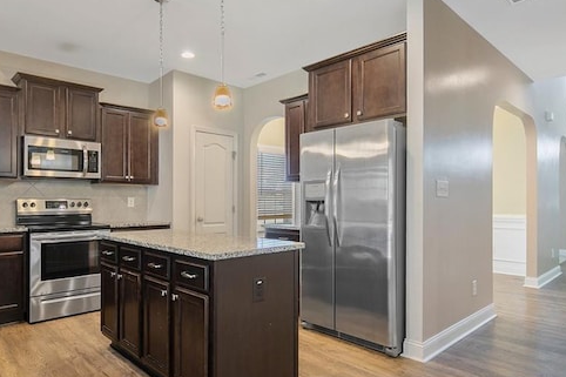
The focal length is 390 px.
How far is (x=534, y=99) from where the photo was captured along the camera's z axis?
562cm

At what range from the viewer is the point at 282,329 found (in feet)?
7.57

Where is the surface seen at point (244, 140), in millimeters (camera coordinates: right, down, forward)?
(-574, -707, 5842)

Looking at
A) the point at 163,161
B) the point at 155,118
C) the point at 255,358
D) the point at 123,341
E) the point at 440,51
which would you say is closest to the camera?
the point at 255,358

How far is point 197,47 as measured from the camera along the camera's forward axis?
14.0 feet

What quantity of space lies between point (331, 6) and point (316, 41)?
0.77 m

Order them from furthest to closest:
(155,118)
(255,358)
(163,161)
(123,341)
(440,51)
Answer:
(163,161)
(155,118)
(440,51)
(123,341)
(255,358)

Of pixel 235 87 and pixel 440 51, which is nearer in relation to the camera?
pixel 440 51

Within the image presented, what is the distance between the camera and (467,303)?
12.1ft

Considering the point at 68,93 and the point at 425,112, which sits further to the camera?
the point at 68,93

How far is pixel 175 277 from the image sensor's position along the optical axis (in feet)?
7.36

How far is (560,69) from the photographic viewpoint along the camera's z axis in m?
5.17

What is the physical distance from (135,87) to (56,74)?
1.00 meters

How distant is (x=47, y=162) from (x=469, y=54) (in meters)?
4.41

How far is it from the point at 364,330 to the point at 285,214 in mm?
4338

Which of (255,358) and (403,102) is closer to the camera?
(255,358)

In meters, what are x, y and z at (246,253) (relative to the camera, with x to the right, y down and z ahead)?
(-0.20, 0.34, 2.06)

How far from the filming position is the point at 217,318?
6.48 feet

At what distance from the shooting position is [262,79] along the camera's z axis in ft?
18.0

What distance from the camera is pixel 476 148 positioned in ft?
12.7

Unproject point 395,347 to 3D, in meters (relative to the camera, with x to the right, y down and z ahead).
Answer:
(0.86, 1.23, 3.05)

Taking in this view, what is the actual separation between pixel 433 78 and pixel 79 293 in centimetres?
398

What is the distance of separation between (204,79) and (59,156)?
2.10m
